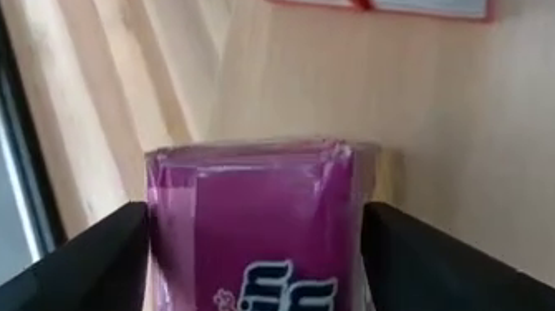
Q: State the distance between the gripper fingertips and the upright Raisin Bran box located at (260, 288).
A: It's 1.8 centimeters.
